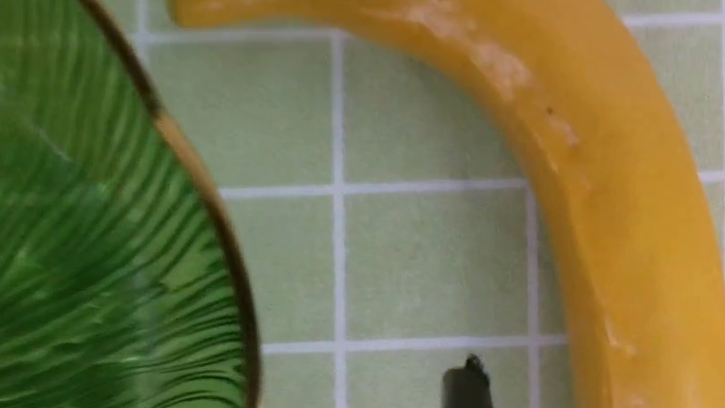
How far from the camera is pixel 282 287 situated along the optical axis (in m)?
0.20

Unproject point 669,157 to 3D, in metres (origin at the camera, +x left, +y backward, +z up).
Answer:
(-0.067, -0.179, 0.010)

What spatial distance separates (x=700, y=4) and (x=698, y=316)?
8.2cm

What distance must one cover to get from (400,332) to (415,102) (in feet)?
0.19

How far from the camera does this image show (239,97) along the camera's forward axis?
0.21 m

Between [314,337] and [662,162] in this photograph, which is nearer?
[662,162]

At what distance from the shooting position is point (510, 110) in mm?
175

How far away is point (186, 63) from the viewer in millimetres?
207

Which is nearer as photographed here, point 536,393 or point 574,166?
point 574,166

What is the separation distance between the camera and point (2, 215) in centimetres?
20.4

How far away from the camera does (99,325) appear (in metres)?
0.20

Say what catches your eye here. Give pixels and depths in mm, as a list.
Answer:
- plate [26,254]: 204 mm
- banana [615,210]: 175 mm

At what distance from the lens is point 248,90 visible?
20.8 cm

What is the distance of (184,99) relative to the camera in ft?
0.68

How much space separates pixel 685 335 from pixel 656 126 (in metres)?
0.05

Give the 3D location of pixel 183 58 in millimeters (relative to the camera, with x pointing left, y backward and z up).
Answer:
(46, -207, 37)

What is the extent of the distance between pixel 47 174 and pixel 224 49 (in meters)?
0.05
